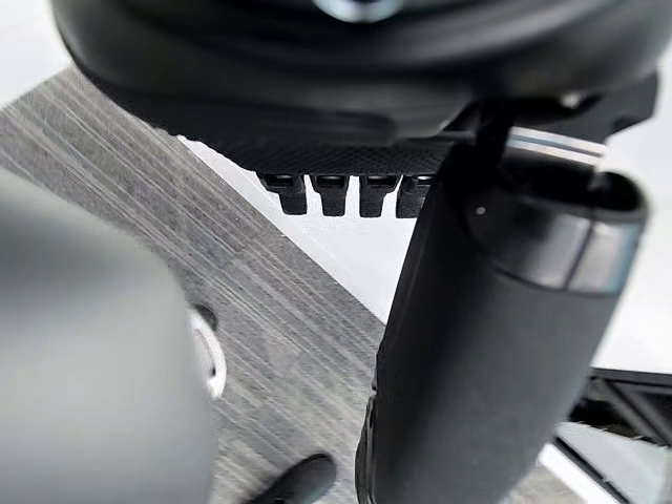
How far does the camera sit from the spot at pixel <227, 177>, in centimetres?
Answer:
Estimated at 60.4 centimetres.
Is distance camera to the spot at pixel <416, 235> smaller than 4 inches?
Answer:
yes
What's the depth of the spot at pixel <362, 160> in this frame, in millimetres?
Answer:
That's 70 millimetres.
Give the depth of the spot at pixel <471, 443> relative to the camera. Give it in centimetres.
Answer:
Close to 5.3 centimetres.
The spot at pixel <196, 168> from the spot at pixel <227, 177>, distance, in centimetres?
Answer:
Best guess: 6.2 centimetres.
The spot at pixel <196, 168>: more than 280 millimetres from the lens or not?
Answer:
yes
